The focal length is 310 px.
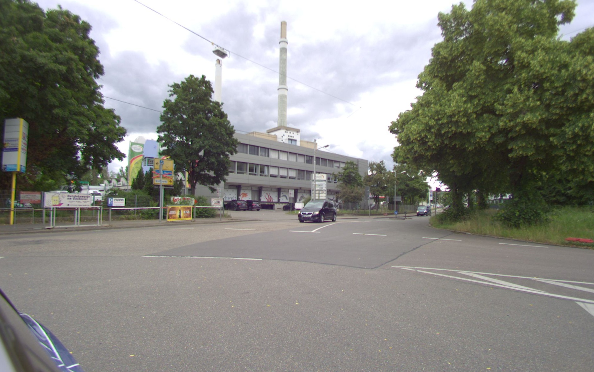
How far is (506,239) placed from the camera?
560 inches

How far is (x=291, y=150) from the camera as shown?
60784 mm

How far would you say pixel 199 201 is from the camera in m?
24.5

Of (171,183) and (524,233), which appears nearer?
(524,233)

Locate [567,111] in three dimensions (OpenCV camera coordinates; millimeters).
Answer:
(11460, -2988, 12854)

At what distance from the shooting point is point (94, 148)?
1967 cm

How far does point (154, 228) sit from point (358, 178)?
128 ft

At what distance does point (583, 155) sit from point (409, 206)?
191 feet

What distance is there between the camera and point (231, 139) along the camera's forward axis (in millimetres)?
27337

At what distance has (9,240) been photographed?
10.4m

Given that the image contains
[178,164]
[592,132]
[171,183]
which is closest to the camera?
[592,132]

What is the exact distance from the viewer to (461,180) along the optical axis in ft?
83.3

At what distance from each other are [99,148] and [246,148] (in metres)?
35.8

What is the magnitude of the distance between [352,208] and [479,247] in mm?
38073

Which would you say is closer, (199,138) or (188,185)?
(199,138)

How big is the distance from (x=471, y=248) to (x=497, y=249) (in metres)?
0.73

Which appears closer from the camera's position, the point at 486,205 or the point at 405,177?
the point at 486,205

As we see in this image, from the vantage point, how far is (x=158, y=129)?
964 inches

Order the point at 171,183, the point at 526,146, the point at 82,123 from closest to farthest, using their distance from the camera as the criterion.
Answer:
the point at 526,146
the point at 82,123
the point at 171,183

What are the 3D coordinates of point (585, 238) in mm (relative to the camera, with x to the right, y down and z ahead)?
(11551, 2041, 12159)

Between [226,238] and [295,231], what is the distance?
14.0 feet

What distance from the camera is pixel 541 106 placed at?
13.2 meters

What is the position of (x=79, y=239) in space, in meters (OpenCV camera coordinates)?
(-7.13, 1.79, 10.35)
